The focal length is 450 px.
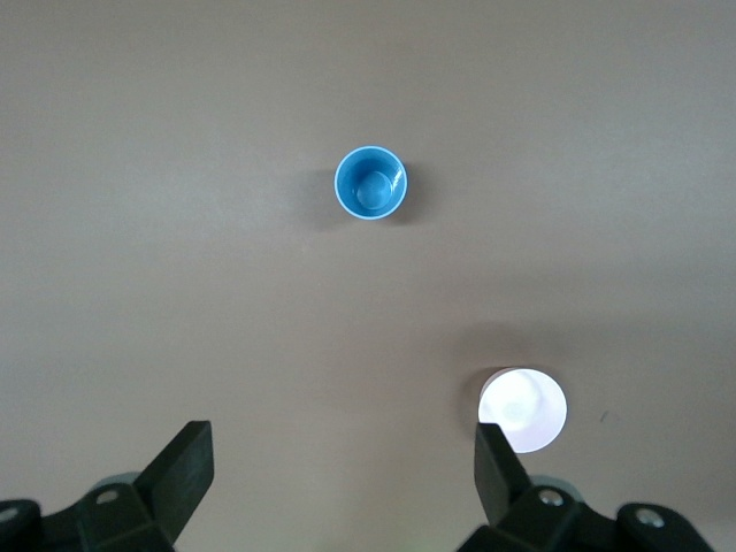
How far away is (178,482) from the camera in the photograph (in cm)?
12.7

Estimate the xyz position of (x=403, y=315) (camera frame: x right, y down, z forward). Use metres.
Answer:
(0.044, 0.049, 0.626)

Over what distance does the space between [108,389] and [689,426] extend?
2.766ft

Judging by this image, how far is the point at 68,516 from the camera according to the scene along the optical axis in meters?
0.108

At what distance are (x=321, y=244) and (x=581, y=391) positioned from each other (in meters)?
0.424

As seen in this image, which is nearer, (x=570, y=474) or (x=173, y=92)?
(x=173, y=92)

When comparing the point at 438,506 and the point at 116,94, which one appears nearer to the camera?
the point at 116,94

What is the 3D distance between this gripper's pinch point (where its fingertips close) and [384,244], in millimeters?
466

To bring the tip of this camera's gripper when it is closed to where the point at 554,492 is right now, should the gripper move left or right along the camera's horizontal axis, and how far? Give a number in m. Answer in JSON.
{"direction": "right", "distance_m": 0.056}

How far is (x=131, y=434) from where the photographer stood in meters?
0.653

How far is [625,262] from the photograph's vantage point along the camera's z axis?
2.005ft

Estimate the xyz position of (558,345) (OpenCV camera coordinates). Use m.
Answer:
(0.263, 0.091, 0.626)

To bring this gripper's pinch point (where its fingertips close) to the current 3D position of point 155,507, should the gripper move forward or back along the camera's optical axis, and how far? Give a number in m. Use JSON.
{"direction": "back", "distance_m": 0.048}

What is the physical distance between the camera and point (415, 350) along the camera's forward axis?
2.069 ft

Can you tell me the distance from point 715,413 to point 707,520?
0.534ft

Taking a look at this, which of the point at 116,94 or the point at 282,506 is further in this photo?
the point at 282,506

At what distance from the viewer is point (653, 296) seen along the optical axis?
24.22 inches

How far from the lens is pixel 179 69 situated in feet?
1.951

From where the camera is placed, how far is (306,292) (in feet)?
2.050

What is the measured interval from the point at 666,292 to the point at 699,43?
32.9 centimetres

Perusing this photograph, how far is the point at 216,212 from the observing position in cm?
61.5

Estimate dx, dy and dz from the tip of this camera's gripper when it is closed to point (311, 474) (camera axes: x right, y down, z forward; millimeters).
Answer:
(-79, 223, 490)

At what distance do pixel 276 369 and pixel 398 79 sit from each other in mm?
433

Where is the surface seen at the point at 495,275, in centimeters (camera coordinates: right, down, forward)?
(17.1, -0.8, 61.7)

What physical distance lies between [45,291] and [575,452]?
2.621 ft
